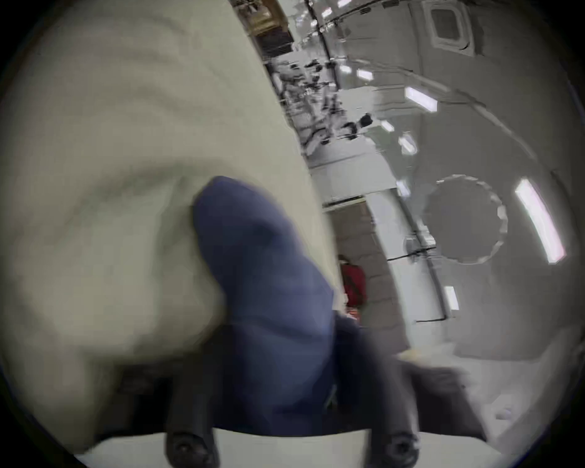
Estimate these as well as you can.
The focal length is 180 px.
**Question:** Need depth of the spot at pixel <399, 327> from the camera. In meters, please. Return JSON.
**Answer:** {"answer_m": 0.79}

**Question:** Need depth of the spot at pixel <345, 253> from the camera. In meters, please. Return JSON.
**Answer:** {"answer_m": 1.16}

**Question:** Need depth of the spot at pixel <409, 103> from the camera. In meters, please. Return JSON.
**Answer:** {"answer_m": 4.12}

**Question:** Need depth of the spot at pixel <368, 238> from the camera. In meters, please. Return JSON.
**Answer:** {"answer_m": 1.17}

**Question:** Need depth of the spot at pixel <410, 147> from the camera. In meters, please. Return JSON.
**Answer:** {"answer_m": 6.25}

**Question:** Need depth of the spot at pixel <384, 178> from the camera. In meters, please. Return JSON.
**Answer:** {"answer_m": 2.81}

